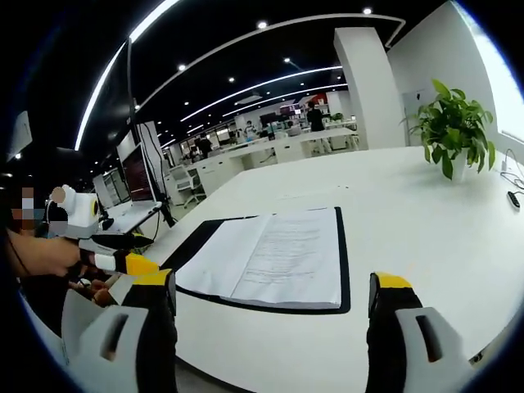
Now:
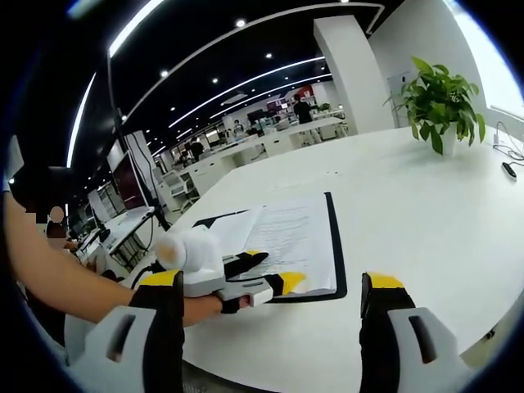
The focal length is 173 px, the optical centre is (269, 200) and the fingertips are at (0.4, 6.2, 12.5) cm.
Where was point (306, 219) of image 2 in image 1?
[315, 232]
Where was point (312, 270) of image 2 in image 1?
[318, 283]
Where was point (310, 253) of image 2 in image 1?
[317, 266]
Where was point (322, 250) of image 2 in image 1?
[329, 264]
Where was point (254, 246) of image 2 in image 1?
[262, 254]
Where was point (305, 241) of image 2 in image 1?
[313, 254]
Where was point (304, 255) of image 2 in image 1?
[312, 268]
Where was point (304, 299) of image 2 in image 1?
[309, 311]
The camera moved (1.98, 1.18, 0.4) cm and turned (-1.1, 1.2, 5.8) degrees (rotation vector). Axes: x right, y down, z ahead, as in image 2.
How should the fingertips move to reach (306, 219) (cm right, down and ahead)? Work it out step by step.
Same point in image 1: (315, 232)
Lens distortion: small
Corrected for the turn = (315, 232) rotated by (1.1, -1.2, -5.8) degrees = (314, 224)
Parallax in x = 314 - 306 = 8 px, too small to triangulate
Depth by eye ~ 37.6 cm
Right of the camera ~ 8.3 cm
Down from the camera ~ 4.2 cm
From the fingertips = (right, down, depth) - fingertips = (8.3, 4.2, 37.6) - (0.4, 6.2, 12.5) = (7.9, -2.0, 25.1) cm
Between the fingers? no
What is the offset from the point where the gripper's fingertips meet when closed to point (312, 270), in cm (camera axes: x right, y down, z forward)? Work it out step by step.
Same point in image 1: (318, 283)
Lens distortion: too large to triangulate
Depth by eye ~ 24.6 cm
Right of the camera ~ 6.7 cm
Down from the camera ~ 10.8 cm
From the fingertips = (right, down, depth) - fingertips = (6.7, 10.8, 24.6) - (0.4, 6.2, 12.5) = (6.3, 4.6, 12.1) cm
Between the fingers? no
